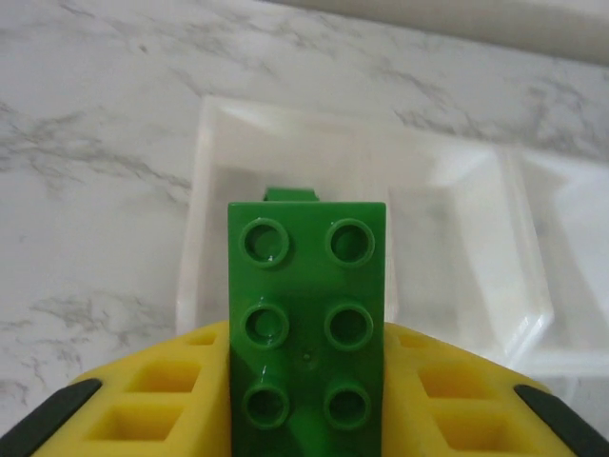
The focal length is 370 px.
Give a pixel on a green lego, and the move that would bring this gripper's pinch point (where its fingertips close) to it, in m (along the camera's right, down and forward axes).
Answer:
(306, 314), offset (0.000, -0.012, -0.021)

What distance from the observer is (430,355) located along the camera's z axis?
2.92 inches

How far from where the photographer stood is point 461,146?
300mm

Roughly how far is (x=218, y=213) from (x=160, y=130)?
9.2 cm

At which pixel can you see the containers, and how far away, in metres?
(205,190), 0.231 metres

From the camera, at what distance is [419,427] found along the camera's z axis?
0.176 feet

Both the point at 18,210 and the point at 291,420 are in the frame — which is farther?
the point at 18,210

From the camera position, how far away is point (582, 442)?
51 mm

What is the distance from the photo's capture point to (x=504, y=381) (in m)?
0.065

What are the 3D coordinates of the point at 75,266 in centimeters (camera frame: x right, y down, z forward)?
(-16.5, 2.8, 26.8)

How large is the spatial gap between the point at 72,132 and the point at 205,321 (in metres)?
0.189

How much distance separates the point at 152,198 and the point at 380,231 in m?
0.265

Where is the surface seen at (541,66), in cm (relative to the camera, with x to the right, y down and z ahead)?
(32.0, -21.6, 49.5)

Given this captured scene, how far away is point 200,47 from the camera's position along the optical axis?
0.364 meters

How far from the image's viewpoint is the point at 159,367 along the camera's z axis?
0.072m

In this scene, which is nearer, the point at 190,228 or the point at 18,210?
the point at 190,228

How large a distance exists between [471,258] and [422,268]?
0.042m

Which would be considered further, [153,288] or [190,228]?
[153,288]

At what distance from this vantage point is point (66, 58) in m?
0.324
